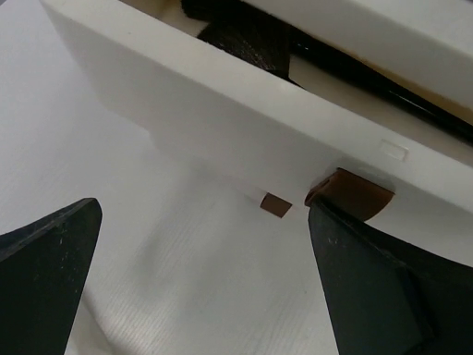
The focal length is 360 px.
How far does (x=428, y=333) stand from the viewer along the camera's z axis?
0.070 m

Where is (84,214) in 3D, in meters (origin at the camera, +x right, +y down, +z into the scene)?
(-0.057, 0.014, 0.133)

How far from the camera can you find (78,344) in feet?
0.843

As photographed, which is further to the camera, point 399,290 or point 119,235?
point 119,235

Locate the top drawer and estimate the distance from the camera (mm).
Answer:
(204, 97), 111 mm

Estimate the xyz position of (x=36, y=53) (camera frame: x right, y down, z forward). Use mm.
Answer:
(-198, -123, 341)

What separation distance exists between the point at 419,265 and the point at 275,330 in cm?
24.7

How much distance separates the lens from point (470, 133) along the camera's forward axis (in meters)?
0.172

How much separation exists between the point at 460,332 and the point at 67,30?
0.128 meters

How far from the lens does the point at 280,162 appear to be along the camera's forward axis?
0.131 metres

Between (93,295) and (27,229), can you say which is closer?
(27,229)

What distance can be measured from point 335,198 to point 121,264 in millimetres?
227

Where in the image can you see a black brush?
(245, 31)

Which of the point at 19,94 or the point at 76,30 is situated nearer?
the point at 76,30

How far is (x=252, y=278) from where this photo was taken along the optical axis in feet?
1.027

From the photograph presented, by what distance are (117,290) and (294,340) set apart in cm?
15.2

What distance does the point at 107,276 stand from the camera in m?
0.297

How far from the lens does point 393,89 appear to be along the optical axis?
169mm

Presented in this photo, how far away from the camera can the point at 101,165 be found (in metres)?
0.320
